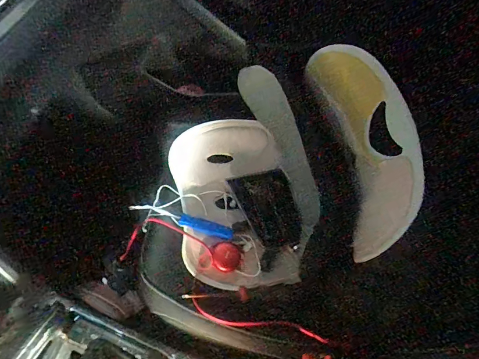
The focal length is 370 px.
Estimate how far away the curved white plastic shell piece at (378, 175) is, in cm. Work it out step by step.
Edge pixels: (337, 44), (390, 247)
Actual span ≈ 31.5 cm
Apparent span = sqrt((390 - 337)^2 + (247 - 44)^2) = 210 px
Depth = focal length * actual span / apparent span = 370 * 31.5 / 210 = 55.5 cm
